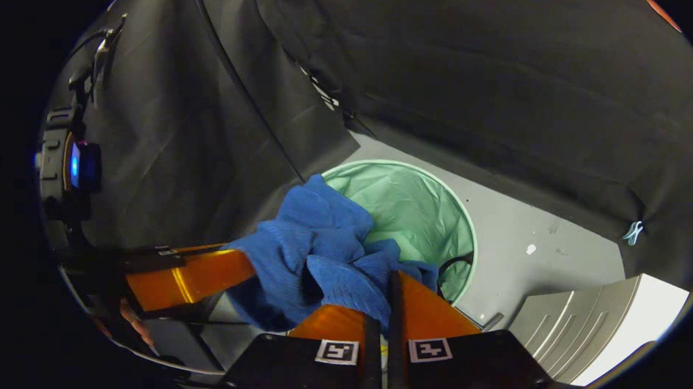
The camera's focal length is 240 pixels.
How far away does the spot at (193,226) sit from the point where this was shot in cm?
Approx. 86.2 cm.
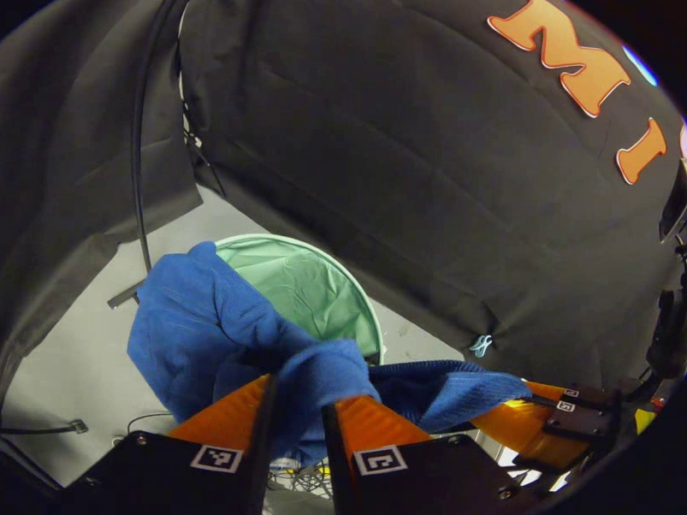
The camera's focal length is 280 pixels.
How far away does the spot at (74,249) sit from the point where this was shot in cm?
Approx. 43.9 cm.
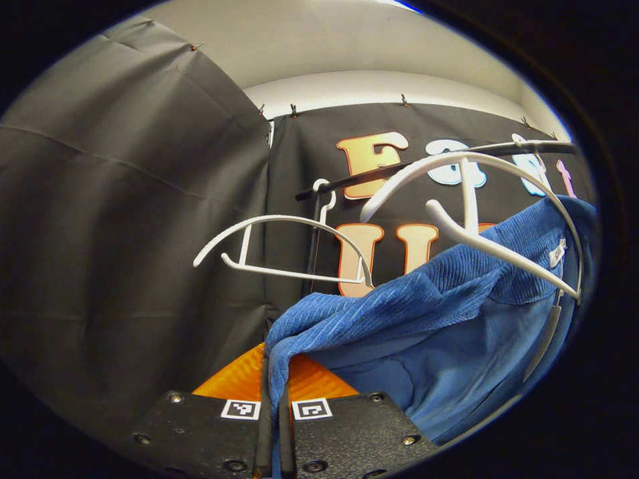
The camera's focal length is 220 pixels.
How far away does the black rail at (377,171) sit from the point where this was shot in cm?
Approx. 29.0 cm.
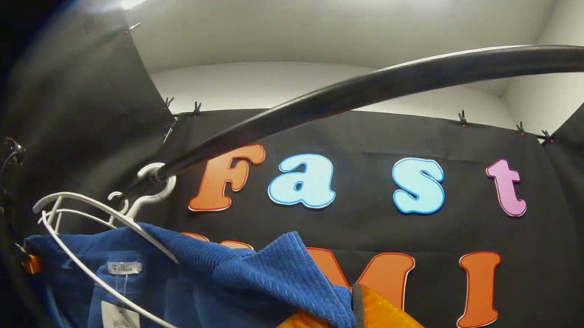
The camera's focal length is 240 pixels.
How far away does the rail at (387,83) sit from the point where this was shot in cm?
Approx. 11.4 cm.
